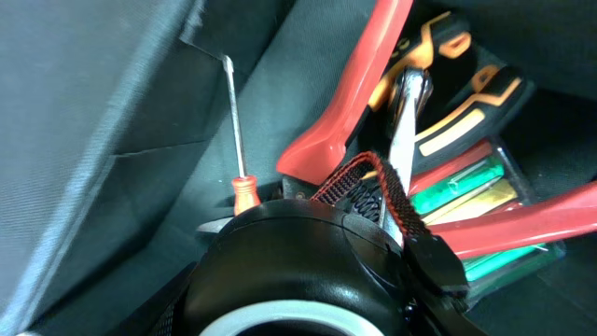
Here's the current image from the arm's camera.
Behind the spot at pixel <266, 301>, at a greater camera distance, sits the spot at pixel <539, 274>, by 8 centimeters.
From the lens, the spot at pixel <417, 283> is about 7 centimeters away.
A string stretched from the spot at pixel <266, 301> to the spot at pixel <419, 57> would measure 12 centimeters.
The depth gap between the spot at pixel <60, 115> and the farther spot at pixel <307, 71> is 6 centimeters.
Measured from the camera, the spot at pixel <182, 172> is 16 centimeters away.
